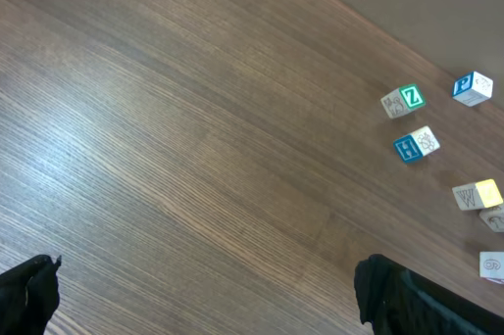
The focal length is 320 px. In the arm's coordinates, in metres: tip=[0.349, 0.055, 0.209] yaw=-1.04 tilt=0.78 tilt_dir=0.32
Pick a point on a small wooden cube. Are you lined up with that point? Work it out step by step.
Small wooden cube: at (478, 196)
Where the gripper would land if lowered straight down: (163, 263)
Error right in the image ~ 0.360 m
Error up in the image ~ 0.076 m
Image right, in the arm's axes = (cos(yaw), sin(yaw)) = (cos(-1.04), sin(-1.04)) = (0.506, -0.862)
Image up, in the arm's axes = (-sin(yaw), cos(yaw)) = (0.862, 0.506)
Move = error right * image right + error up * image up = 0.360 * (0.506, -0.862) + 0.076 * (0.862, 0.506) = (0.248, -0.272) m
Target = tip + move = (0.349, 0.055) + (0.248, -0.272) = (0.597, -0.217) m
Length of the move = sqrt(0.248**2 + (-0.272)**2) = 0.368 m
Lined up (within 0.02 m)? 0.368 >= 0.02, so no
